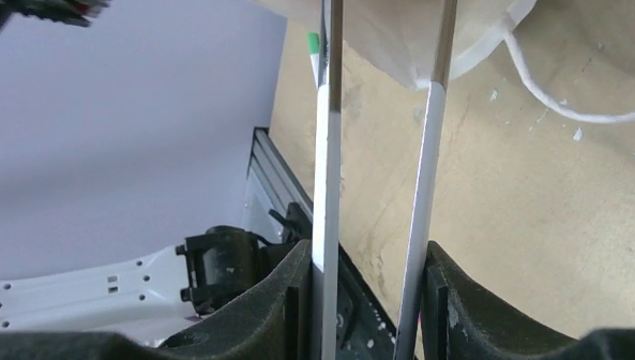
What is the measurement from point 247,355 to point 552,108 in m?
0.252

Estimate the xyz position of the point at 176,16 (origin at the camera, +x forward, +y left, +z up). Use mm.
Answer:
(645, 184, 216)

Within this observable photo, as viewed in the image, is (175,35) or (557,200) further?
(175,35)

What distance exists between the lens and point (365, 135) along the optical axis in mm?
458

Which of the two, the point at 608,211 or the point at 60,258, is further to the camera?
the point at 60,258

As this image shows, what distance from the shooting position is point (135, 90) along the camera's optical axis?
67.4cm

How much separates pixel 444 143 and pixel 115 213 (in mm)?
583

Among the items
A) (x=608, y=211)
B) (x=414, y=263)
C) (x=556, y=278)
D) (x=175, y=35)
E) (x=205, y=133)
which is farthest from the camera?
(x=205, y=133)

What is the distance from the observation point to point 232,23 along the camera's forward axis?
673 millimetres

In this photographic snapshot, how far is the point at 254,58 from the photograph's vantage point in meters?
0.708

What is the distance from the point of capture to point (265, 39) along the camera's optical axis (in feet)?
2.292

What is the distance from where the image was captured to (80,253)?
76.9 centimetres

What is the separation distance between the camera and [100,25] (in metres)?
0.621

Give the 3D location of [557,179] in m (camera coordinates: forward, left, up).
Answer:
(0.256, -0.140, 0.001)

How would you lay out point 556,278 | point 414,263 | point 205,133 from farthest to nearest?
1. point 205,133
2. point 556,278
3. point 414,263

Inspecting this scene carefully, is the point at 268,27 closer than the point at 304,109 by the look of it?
No

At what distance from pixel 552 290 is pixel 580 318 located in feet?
0.076

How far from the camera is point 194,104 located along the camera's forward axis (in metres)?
0.713

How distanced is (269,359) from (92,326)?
0.436 meters

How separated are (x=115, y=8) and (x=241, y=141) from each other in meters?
0.254

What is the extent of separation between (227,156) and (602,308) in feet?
2.068

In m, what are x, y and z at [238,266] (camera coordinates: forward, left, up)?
(0.473, 0.078, -0.087)

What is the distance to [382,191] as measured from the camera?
16.94 inches
